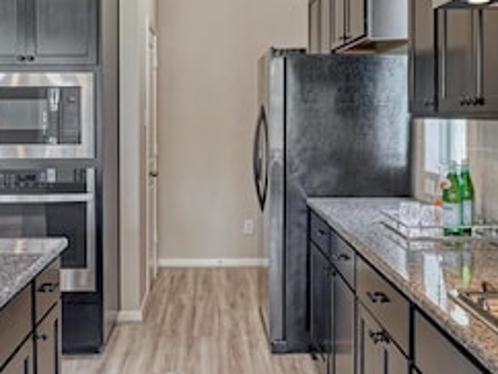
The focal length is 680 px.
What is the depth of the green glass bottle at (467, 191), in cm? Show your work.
Edges: (463, 159), (468, 233)
Physical size ≈ 29.4 cm
Size in pixels = √((468 − 463)² + (233 − 159)²) = 74 px
Distance = focal length × physical size / size in pixels = 680 × 29.4 / 74 = 270.2 cm
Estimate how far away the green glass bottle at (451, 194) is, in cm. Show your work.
Edges: (452, 162), (453, 235)
Physical size ≈ 29.0 cm
Size in pixels = √((453 − 452)² + (235 − 162)²) = 73 px
Distance = focal length × physical size / size in pixels = 680 × 29.0 / 73 = 270.1 cm
